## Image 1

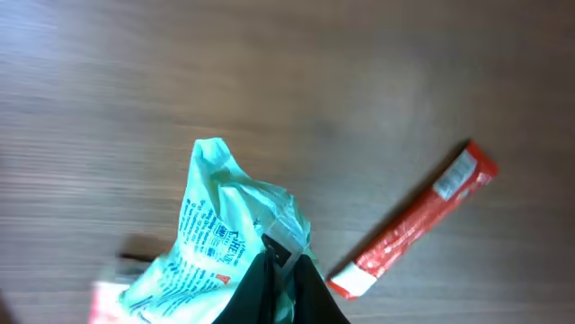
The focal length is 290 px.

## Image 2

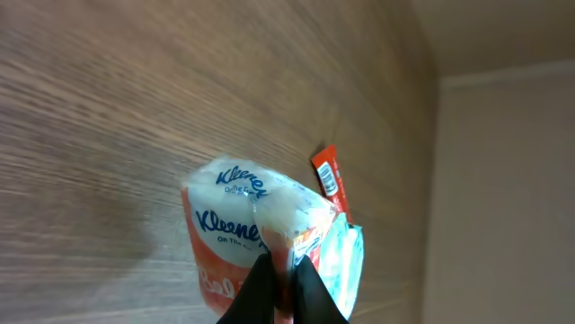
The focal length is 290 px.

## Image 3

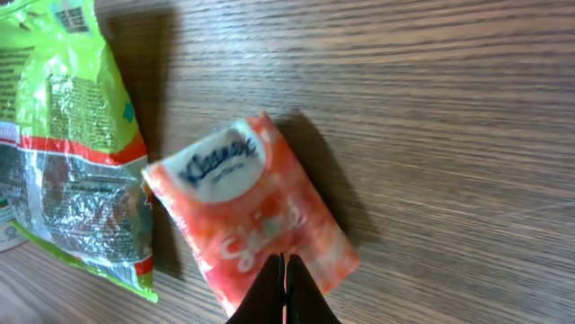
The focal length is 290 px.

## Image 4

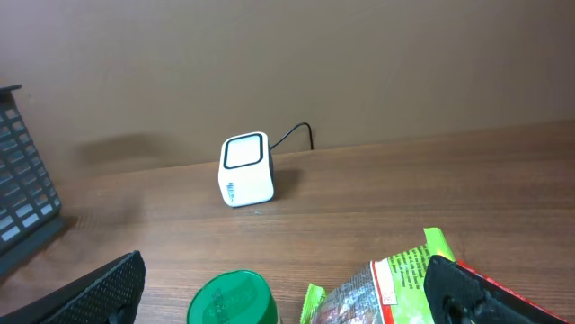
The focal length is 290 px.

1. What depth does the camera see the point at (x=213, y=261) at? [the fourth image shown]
around 39.2 cm
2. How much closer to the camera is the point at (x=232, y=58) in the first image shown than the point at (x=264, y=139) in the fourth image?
36.6 cm
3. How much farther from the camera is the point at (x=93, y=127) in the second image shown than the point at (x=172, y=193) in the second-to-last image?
2.7 cm
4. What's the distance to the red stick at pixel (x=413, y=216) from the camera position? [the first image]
around 22.0 cm
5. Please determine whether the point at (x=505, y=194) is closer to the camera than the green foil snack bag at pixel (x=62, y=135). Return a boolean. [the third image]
true
